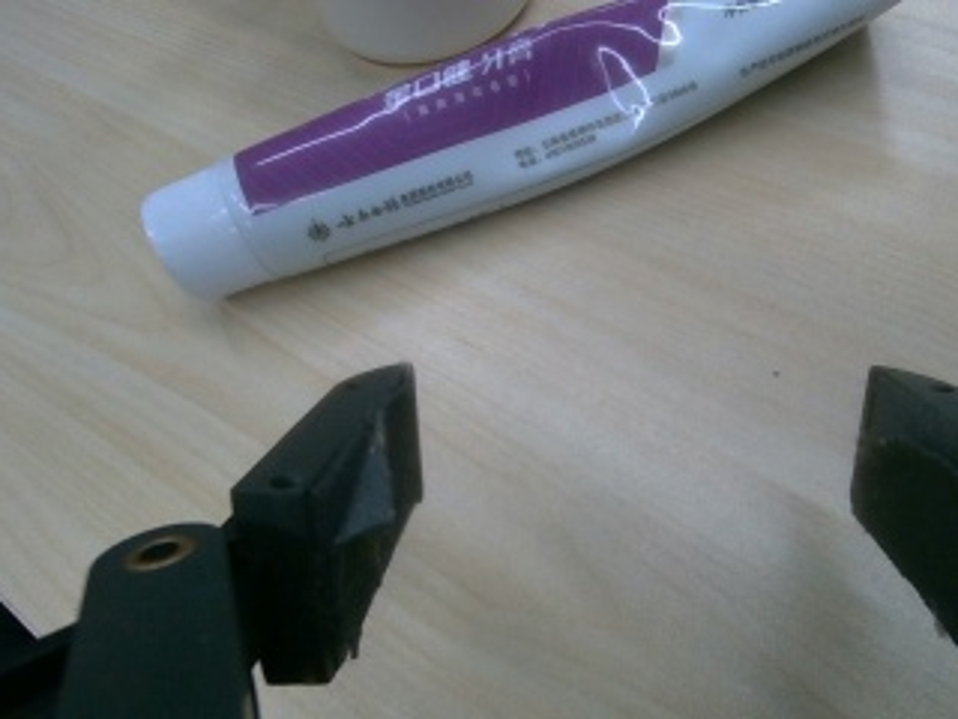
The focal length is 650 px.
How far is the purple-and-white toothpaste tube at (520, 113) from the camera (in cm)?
14.7
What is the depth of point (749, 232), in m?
0.154
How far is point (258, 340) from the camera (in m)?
0.155
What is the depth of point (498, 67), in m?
0.149
